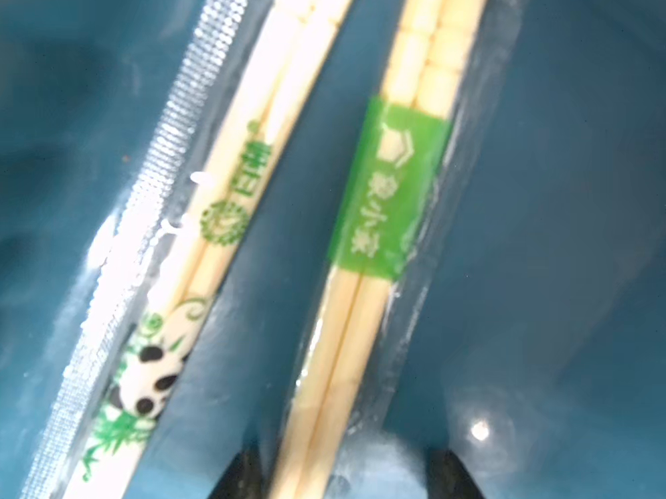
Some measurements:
Along the gripper's forward direction, how far do the fingertips have left to the green label at 403,137 (centimetres)? Digits only.
0.6

Before grasping the green label at 403,137, what lateral and vertical alignment move is needed (centimetres)?
right 0.9 and up 6.6

